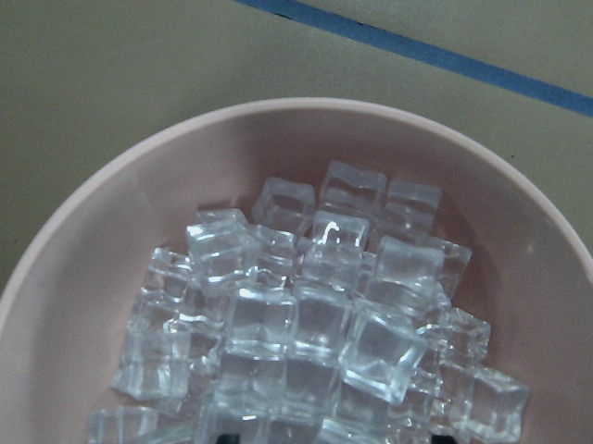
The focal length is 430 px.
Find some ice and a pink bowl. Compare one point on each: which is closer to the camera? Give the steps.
Ice: pixel (284, 205), depth: about 18.0 cm
Pink bowl: pixel (528, 282), depth: about 15.6 cm
Comparison: 15.6 < 18.0
Closer: pink bowl
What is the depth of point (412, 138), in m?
0.139
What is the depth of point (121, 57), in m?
0.225
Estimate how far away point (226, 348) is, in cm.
16.8
